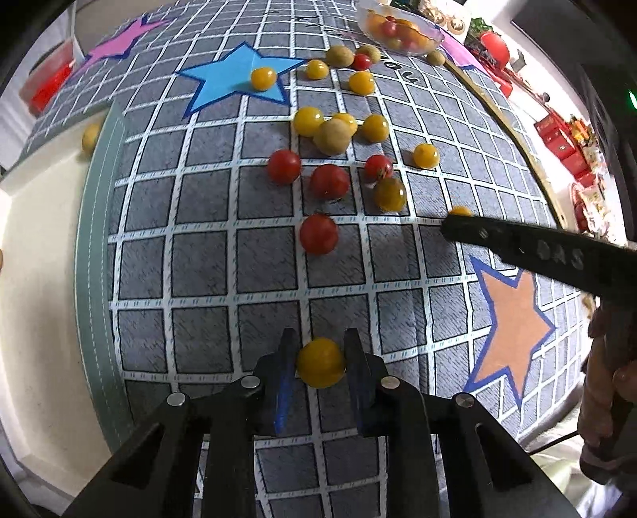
Would a 40 millimeters slot accommodate the red tomato at pixel (318, 234) widthwise?
a) Yes
b) No
Answer: a) Yes
Camera distance of the red tomato at pixel (318, 234)?
a) 126 millimeters
b) 234 millimeters
Answer: a) 126 millimeters
From the camera, how far is the yellow tomato at pixel (320, 363)?
a) 110 millimeters
b) 52 millimeters
c) 24 millimeters
d) 233 millimeters
Answer: a) 110 millimeters
Distance of the grey checked cloth at pixel (207, 279) relative to the yellow tomato at pixel (320, 363)?
a) 155 millimeters
b) 75 millimeters
Answer: b) 75 millimeters
